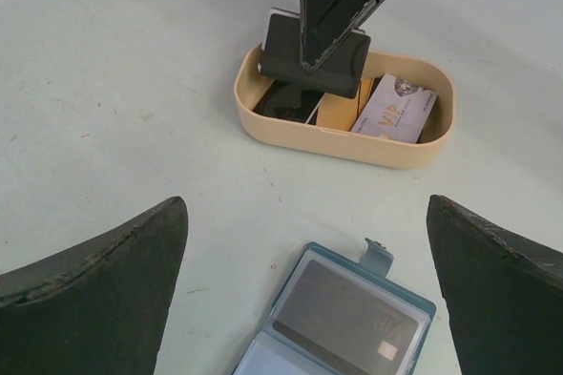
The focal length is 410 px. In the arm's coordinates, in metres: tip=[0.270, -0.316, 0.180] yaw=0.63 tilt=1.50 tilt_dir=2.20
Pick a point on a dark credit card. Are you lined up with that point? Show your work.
Dark credit card: at (335, 319)
Where the gripper would land if lowered vertically: (301, 317)
Gap right in the image ≈ 0.022 m
Gap up in the image ≈ -0.001 m
Image right, in the arm's axes = (cos(yaw), sin(yaw)) = (cos(0.63), sin(0.63)) = (0.808, 0.589)
Image up, in the arm's axes = (-sin(yaw), cos(yaw)) = (-0.589, 0.808)
Move = gap right · image right + gap up · image up = 0.022 · (0.808, 0.589) + (-0.001) · (-0.589, 0.808) = (0.018, 0.012) m
Goal = tip + move = (0.270, -0.316) + (0.018, 0.012) = (0.288, -0.304) m
Distance to move = √(0.018² + 0.012²) = 0.022 m
Lined up (within 0.02 m)? 0.022 ≥ 0.02, so no
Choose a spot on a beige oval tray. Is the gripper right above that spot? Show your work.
Beige oval tray: at (333, 142)
Where the gripper would land if lowered vertically: (301, 317)
Gap right in the image ≈ 0.023 m
Gap up in the image ≈ 0.134 m
Image right, in the arm's axes = (cos(yaw), sin(yaw)) = (cos(0.63), sin(0.63)) = (0.808, 0.589)
Image up, in the arm's axes = (-sin(yaw), cos(yaw)) = (-0.589, 0.808)
Move = gap right · image right + gap up · image up = 0.023 · (0.808, 0.589) + 0.134 · (-0.589, 0.808) = (-0.060, 0.122) m
Goal = tip + move = (0.270, -0.316) + (-0.060, 0.122) = (0.210, -0.194) m
Distance to move = √((-0.060)² + 0.122²) = 0.136 m
Lined up (within 0.02 m)? 0.136 ≥ 0.02, so no
